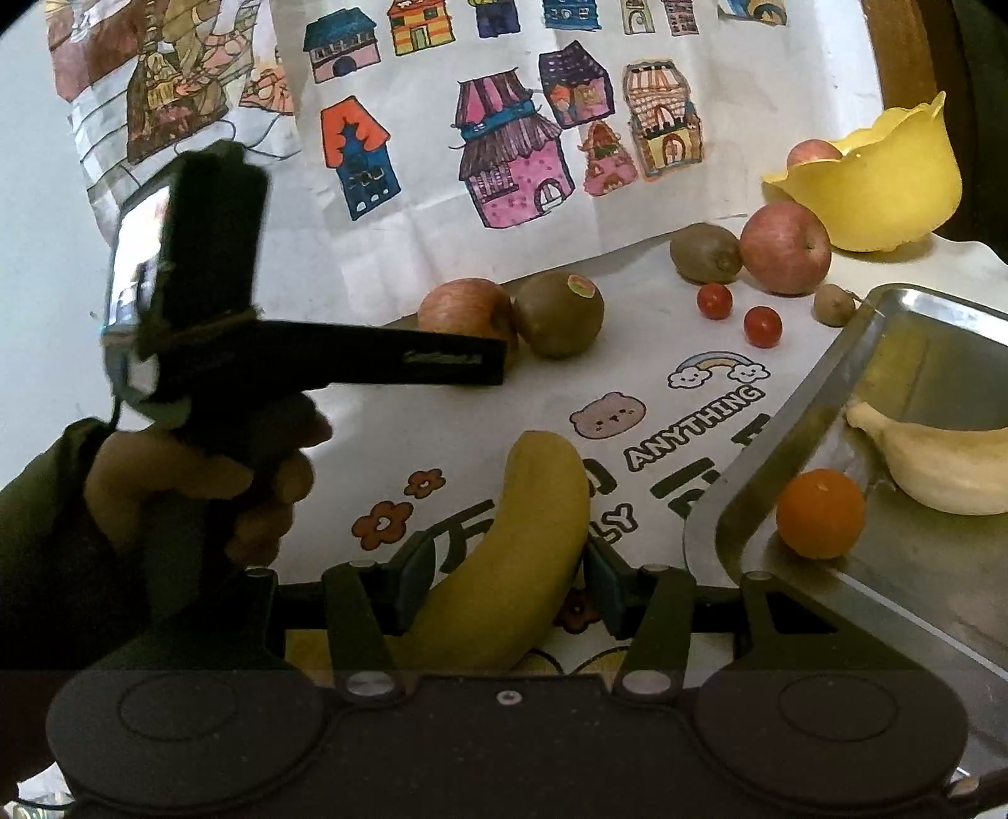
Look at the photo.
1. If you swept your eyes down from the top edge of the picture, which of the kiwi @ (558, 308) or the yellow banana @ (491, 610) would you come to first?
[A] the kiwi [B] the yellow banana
A
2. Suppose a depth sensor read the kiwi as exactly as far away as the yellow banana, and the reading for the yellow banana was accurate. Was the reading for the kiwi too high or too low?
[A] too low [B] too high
A
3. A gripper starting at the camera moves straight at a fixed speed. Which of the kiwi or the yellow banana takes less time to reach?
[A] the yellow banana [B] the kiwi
A
